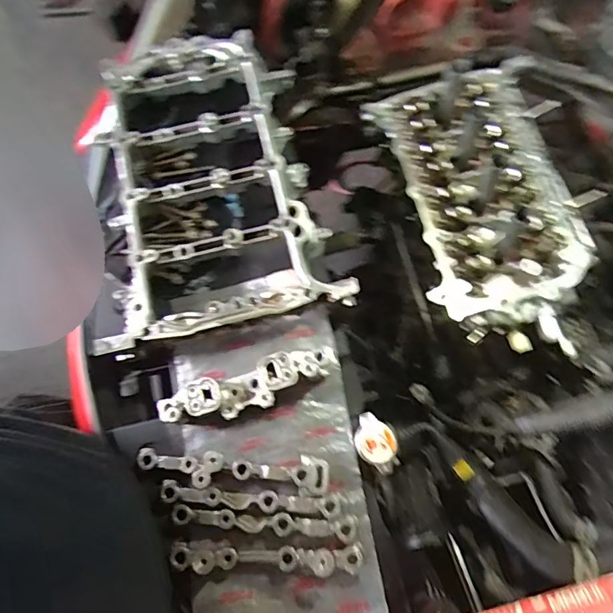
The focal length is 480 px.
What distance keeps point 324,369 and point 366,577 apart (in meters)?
0.207

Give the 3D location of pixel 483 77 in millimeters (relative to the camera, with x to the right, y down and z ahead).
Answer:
(280, -363, 752)

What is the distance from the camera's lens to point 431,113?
2.443 feet

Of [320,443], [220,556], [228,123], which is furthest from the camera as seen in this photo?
[228,123]

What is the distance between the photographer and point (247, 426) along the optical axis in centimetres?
52.6

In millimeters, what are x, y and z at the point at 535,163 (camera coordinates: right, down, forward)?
(338, -211, 702)

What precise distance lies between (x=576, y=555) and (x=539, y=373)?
311 mm

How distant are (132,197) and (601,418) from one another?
595 millimetres

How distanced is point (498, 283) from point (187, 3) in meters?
0.656

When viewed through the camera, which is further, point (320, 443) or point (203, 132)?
point (203, 132)

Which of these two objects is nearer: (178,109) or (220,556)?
(220,556)

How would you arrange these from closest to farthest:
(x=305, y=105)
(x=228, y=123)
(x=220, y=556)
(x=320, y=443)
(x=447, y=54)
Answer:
(x=220, y=556)
(x=320, y=443)
(x=228, y=123)
(x=305, y=105)
(x=447, y=54)

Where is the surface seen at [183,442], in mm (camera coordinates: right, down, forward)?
(-138, 152, 532)

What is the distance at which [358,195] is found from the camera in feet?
3.410

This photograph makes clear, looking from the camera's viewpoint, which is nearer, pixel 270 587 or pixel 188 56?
pixel 270 587

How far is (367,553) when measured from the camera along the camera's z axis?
1.542 ft

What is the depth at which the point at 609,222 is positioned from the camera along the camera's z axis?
0.958m

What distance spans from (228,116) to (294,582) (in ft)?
1.748

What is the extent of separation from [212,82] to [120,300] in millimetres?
313

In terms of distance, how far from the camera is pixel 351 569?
1.486ft

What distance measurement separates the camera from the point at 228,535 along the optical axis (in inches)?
19.20

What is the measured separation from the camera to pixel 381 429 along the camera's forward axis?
0.505 meters

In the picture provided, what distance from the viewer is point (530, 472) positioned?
611 millimetres
